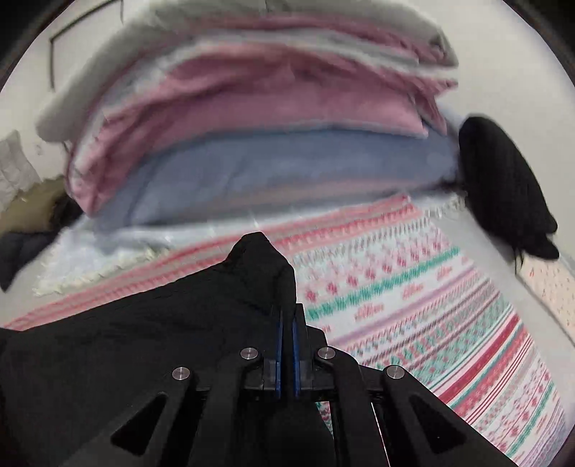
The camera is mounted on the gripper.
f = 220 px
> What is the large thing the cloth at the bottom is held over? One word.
Bed
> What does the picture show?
A gripper holds up dark cloth above a bed with a striped, patterned cover, with folded bedding piled behind.
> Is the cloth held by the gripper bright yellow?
No, it's black.
> How far off is the patterned blanket at x=431, y=305 from whoever took this picture, in centimeters? Round it. Tell me briefly.
23 centimetres.
